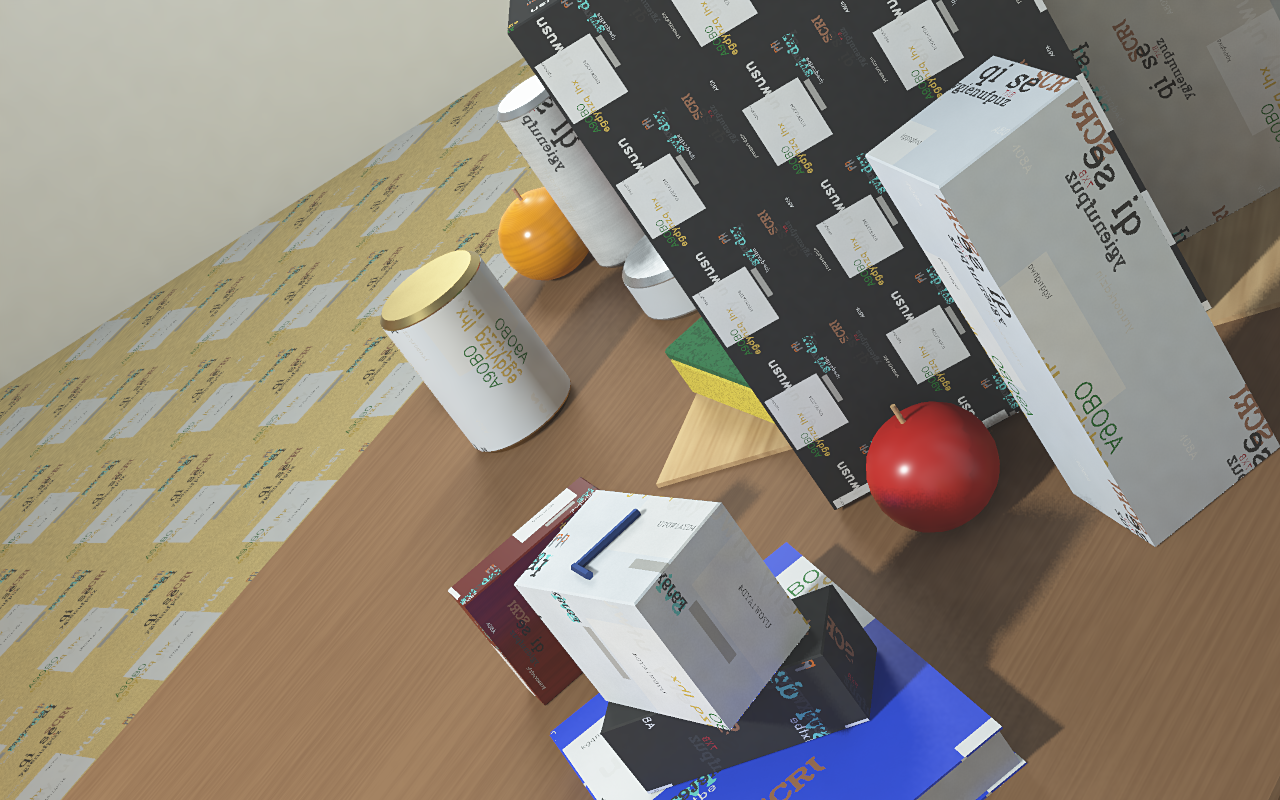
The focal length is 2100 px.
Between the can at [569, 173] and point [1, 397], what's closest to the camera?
the can at [569, 173]
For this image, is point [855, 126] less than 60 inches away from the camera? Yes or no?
Yes.
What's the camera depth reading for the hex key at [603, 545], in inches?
Somewhere near 33.4 inches.
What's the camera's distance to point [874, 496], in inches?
I'd say 37.9 inches.
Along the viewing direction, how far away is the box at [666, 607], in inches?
32.0 inches or so.
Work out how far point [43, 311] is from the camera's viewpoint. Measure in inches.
186.5 inches, roughly.
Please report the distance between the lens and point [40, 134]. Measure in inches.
Around 179.0 inches.
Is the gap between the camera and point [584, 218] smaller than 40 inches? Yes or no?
No.
